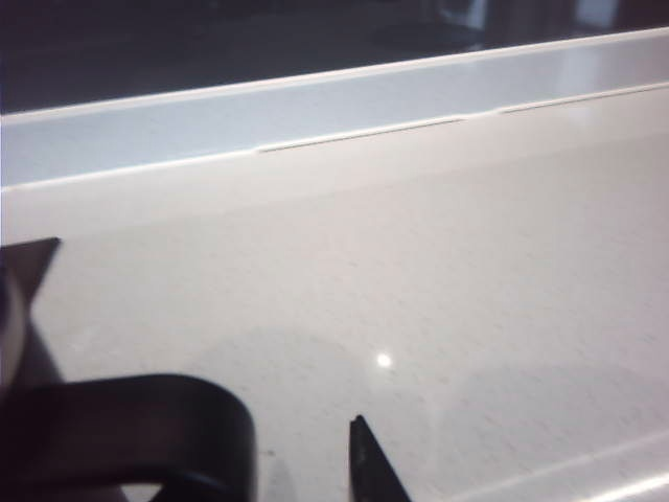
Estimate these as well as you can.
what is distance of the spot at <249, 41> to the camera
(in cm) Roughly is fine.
39 cm
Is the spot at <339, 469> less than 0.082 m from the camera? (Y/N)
N
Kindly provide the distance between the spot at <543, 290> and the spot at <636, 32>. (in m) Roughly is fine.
0.37 m
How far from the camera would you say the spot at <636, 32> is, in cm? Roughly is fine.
46 cm
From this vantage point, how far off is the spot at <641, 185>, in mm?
331 mm
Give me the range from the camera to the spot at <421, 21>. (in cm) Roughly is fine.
42 cm
